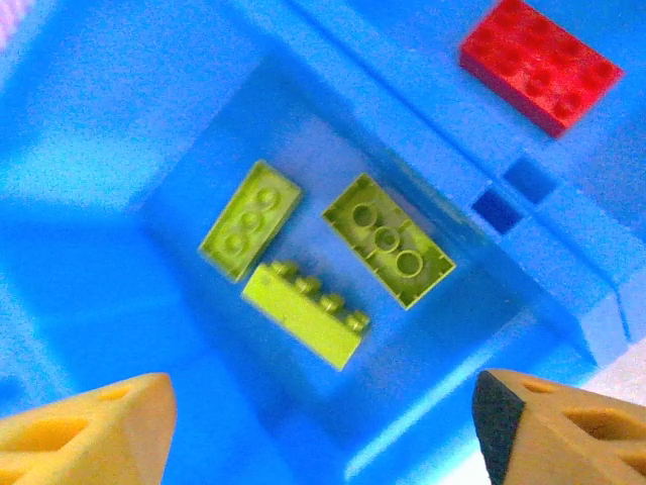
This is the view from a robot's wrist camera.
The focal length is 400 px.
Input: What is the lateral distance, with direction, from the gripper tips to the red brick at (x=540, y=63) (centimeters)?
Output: 9.9 centimeters right
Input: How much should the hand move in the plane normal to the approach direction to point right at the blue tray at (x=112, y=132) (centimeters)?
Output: 10.7 centimeters left, 3.4 centimeters up
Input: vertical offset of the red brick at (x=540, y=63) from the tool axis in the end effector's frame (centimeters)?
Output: 6.7 centimeters up
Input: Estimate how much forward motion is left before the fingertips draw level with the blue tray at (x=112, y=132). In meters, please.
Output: 0.137 meters
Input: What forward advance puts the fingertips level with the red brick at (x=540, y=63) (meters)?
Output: 0.129 meters
